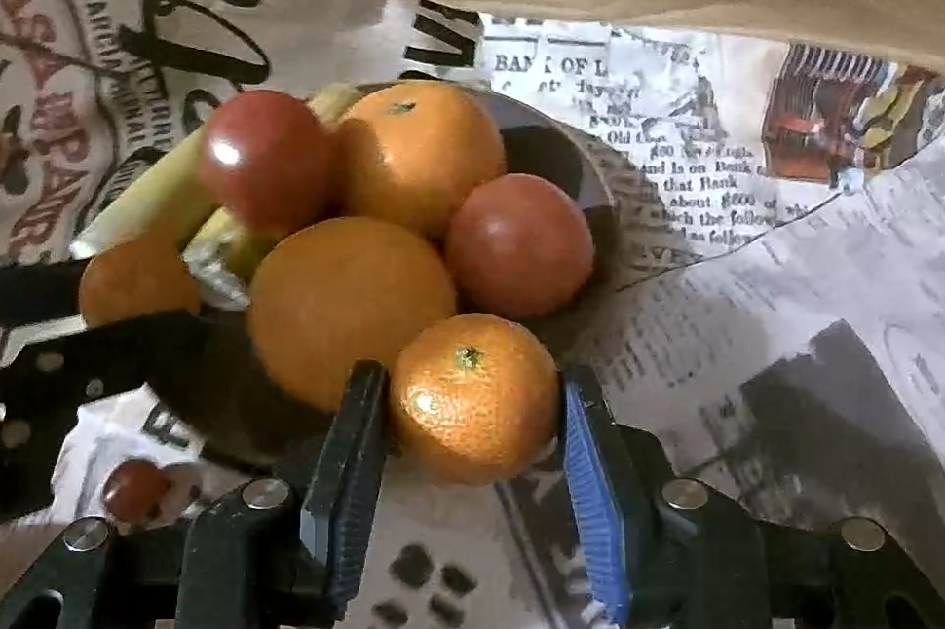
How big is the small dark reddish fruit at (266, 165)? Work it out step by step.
Physical size ≈ 4.4 cm
Edges: (256, 230), (279, 92)
Size in pixels = sqrt((279 - 256)^2 + (230 - 92)^2) = 140 px
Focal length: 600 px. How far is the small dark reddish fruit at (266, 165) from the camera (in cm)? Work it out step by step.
Depth = focal length * physical size / size in pixels = 600 * 4.4 / 140 = 18.9 cm
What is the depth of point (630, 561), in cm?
6.2
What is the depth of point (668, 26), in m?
0.29
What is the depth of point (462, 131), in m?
0.20
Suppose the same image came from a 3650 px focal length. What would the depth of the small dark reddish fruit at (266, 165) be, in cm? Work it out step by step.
Depth = focal length * physical size / size in pixels = 3650 * 4.4 / 140 = 114.7 cm
